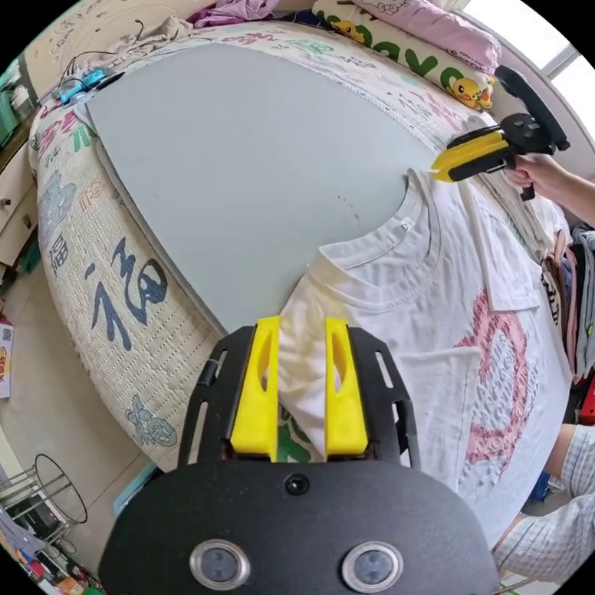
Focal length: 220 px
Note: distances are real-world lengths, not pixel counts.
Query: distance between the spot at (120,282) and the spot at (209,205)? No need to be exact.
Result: Straight line: 0.11 m.
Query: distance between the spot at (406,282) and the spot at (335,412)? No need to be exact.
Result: Straight line: 0.16 m.
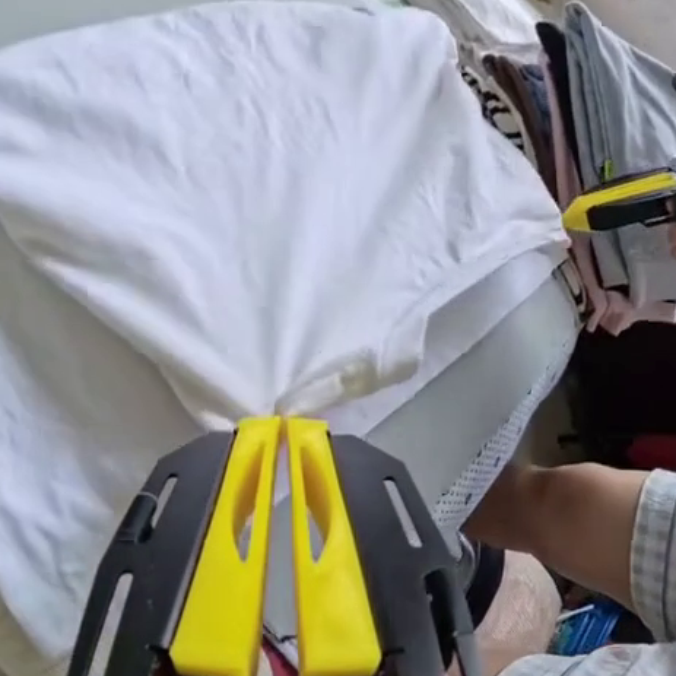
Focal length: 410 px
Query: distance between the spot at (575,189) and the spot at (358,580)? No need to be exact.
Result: Straight line: 0.50 m.
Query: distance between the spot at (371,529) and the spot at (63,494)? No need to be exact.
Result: Straight line: 0.15 m.
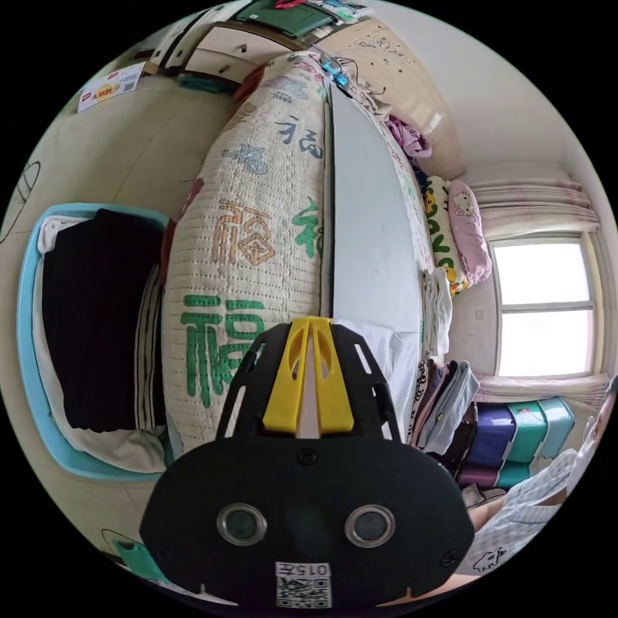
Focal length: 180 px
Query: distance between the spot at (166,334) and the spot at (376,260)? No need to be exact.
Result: Straight line: 0.31 m.
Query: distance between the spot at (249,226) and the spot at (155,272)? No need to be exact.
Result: Straight line: 0.19 m.
